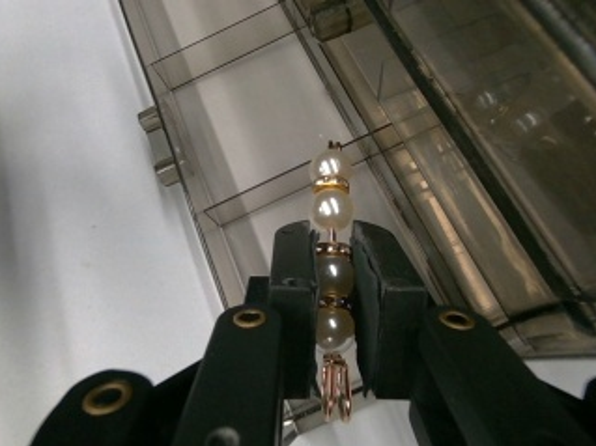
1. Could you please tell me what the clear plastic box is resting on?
The clear plastic box is resting on a white surface.
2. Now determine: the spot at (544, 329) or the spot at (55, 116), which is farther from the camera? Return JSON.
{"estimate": "spot at (55, 116)"}
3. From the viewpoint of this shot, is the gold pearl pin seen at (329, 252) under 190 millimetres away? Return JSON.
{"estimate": true}
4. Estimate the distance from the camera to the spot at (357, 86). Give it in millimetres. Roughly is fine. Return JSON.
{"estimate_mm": 167}
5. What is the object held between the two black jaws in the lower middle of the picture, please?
A pin with pearl-like beads
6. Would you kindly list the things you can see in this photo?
I can see a black gripper, a pin with pearl-like beads, and a see-through plastic box with compartments on a white surface.
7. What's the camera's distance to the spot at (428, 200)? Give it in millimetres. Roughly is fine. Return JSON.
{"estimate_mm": 149}
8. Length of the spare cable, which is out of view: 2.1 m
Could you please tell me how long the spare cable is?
The spare cable is 2.1 m long.
